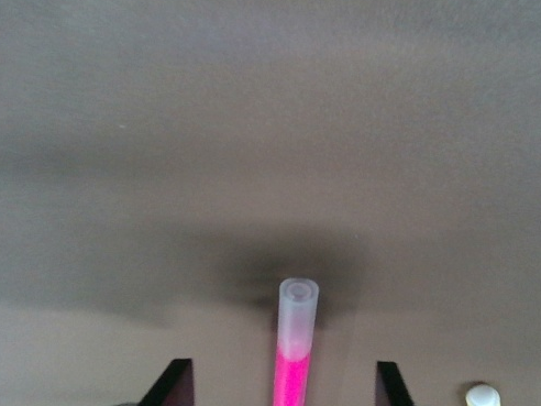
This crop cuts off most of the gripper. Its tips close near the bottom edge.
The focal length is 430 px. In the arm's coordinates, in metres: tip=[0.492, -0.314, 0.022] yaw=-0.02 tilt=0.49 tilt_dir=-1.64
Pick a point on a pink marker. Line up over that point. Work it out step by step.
Pink marker: pixel (291, 375)
Going straight down, the gripper lands at: (286, 349)
Offset right in the image ≈ 0.001 m
Offset up in the image ≈ -0.018 m
Image right, in the arm's axes = (cos(yaw), sin(yaw)) = (cos(-0.02), sin(-0.02)) = (1.000, -0.020)
Image up, in the arm's axes = (-sin(yaw), cos(yaw)) = (0.020, 1.000)
Move = offset right · image right + offset up · image up = 0.001 · (1.000, -0.020) + (-0.018) · (0.020, 1.000) = (0.001, -0.018) m
Goal = tip + move = (0.492, -0.314) + (0.001, -0.018) = (0.493, -0.332) m
Distance to move = √(0.001² + (-0.018)²) = 0.018 m
Already lined up (within 0.02 m)? 0.018 < 0.02, so yes
